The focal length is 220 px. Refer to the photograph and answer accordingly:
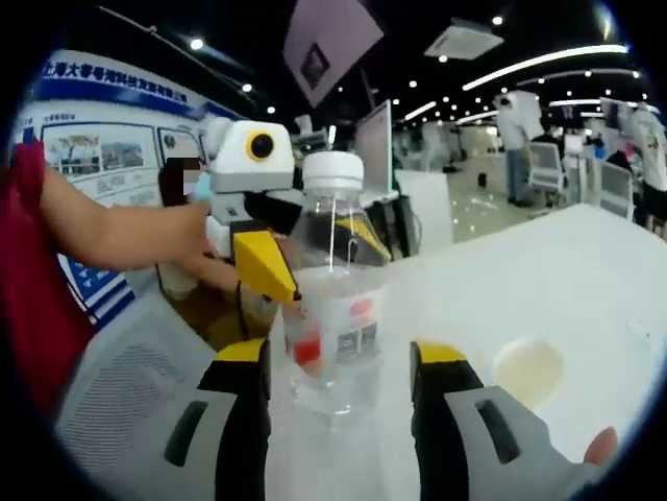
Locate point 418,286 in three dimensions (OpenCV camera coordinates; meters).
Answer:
(0.155, 0.077, 0.401)

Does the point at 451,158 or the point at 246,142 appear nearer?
the point at 246,142

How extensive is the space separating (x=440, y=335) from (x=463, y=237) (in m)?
2.465

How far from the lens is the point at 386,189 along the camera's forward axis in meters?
0.547

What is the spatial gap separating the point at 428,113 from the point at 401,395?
5.844m

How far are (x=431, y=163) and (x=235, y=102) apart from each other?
453.2 cm

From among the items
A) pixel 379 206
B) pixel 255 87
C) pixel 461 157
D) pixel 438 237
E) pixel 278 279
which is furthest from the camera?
pixel 461 157

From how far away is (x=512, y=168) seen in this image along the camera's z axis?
2464 millimetres

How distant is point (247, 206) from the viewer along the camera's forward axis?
0.188 meters

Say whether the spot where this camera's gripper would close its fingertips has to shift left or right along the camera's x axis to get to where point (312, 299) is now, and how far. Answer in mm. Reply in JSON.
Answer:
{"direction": "left", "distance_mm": 23}

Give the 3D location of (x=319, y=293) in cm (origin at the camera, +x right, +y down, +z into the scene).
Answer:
(-0.8, 2.1, 9.8)

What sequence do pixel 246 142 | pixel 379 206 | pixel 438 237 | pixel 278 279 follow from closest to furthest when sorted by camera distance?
pixel 278 279, pixel 246 142, pixel 379 206, pixel 438 237

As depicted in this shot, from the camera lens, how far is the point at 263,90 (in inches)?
117.01

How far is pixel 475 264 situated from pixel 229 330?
764mm

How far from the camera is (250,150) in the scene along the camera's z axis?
163mm

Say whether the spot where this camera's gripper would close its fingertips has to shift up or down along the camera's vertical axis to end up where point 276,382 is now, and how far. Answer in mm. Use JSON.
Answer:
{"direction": "down", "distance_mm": 138}

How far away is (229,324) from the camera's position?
0.683 m

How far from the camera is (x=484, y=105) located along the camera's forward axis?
355.7cm

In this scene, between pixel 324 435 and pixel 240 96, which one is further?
pixel 240 96

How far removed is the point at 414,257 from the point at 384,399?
1.206 ft

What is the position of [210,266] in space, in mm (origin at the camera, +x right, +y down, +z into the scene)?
(-337, 54, 513)

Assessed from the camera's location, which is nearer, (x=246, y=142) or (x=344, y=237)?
(x=344, y=237)

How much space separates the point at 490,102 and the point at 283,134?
5.795 m

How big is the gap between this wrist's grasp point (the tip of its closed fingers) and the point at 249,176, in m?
0.151

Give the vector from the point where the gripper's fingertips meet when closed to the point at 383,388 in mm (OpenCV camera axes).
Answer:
(43, 115, 94)

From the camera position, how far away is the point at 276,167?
0.186 m

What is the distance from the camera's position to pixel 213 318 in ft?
2.162
